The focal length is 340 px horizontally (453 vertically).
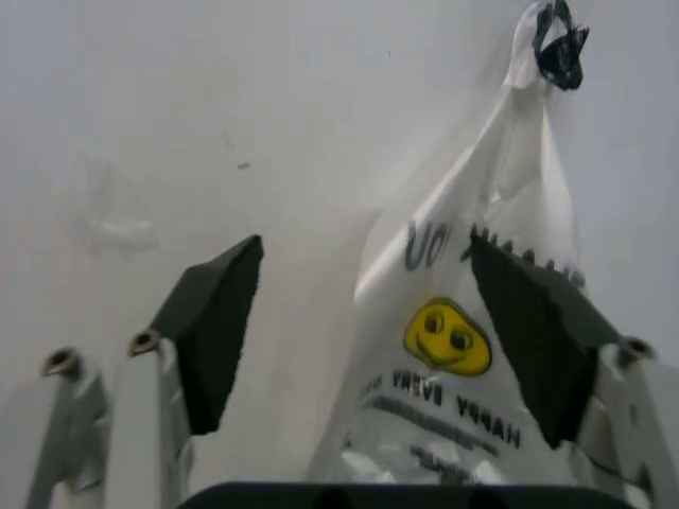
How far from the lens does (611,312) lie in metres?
0.41

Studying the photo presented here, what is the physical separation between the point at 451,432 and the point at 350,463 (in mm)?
113

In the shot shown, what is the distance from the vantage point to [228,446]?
387 millimetres

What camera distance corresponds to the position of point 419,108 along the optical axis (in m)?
0.32

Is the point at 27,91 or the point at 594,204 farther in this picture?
the point at 594,204

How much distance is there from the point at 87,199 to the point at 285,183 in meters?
0.17

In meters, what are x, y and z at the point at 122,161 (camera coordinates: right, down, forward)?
(-0.183, -0.061, 0.295)

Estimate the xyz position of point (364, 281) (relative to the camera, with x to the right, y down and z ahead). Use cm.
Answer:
(2.2, 1.4, 27.6)

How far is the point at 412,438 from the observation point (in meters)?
0.38

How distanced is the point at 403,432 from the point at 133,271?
0.986ft

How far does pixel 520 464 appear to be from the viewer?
364 mm

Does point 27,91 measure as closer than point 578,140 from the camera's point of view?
Yes

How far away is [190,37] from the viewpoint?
27.7cm

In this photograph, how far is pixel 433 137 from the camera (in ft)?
1.06

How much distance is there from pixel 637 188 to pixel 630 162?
0.084 ft

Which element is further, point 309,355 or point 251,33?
point 309,355

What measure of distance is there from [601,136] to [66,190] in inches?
19.97

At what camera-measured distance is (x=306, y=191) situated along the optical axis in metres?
0.32

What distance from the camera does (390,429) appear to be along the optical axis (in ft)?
1.25

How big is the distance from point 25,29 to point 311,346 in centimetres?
30.5

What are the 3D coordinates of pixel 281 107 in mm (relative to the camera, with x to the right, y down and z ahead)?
(-48, -97, 300)
